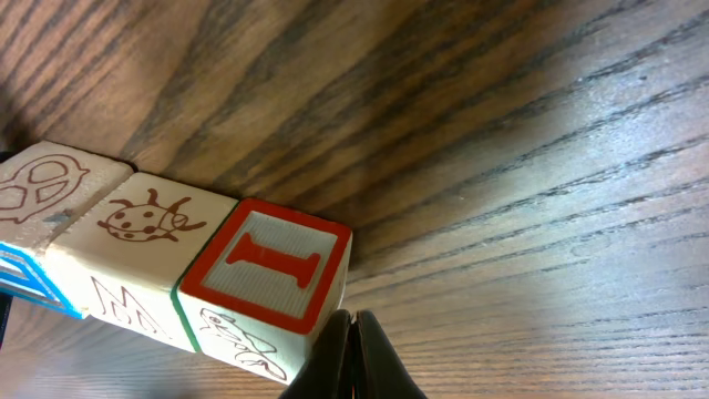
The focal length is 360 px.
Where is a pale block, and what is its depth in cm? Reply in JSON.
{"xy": [261, 286], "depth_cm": 7.5}
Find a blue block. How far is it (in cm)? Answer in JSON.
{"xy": [26, 283], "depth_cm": 8.8}
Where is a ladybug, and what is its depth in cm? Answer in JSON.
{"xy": [139, 223], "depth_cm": 8.2}
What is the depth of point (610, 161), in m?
0.065
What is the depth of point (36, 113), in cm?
9.2
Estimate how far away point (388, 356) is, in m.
0.067
